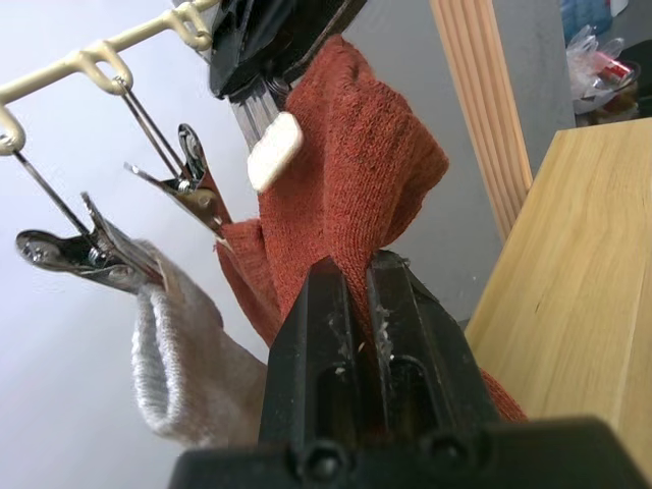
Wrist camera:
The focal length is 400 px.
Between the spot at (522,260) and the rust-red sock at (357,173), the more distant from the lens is the spot at (522,260).
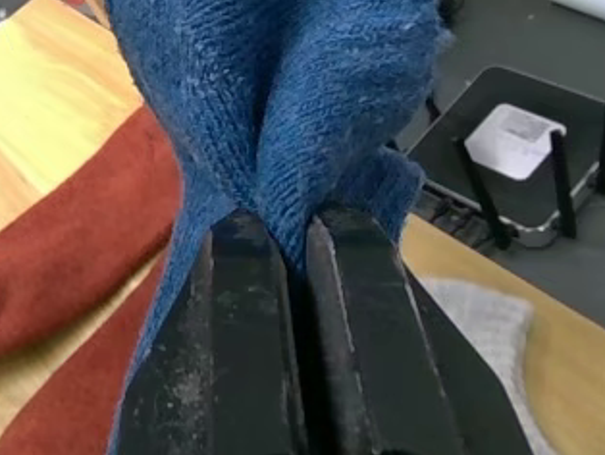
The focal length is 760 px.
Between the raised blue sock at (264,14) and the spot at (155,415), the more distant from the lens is the raised blue sock at (264,14).
